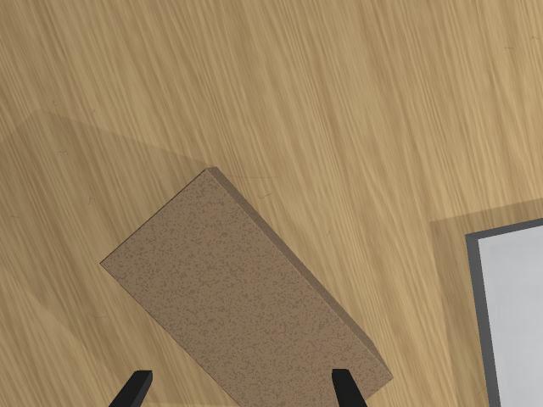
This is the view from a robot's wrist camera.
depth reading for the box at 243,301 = 207 mm
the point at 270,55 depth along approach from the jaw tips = 118 mm
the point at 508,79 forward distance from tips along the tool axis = 119 mm
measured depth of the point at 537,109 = 242 mm
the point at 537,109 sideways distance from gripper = right: 203 mm
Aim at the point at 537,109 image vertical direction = up
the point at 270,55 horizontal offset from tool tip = right: 13 mm
